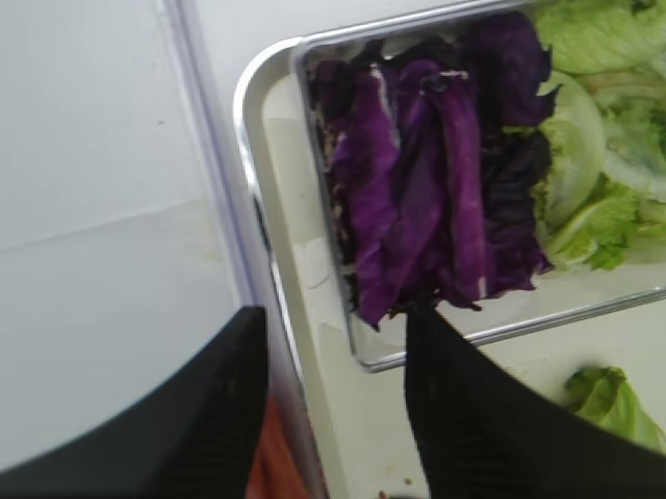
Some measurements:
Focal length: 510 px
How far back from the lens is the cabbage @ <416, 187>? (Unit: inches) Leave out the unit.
8.6
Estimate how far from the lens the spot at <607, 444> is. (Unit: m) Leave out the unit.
0.064
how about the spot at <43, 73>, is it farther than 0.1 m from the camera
Yes.
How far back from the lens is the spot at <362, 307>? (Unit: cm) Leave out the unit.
21.9
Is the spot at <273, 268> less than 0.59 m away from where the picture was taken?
Yes.
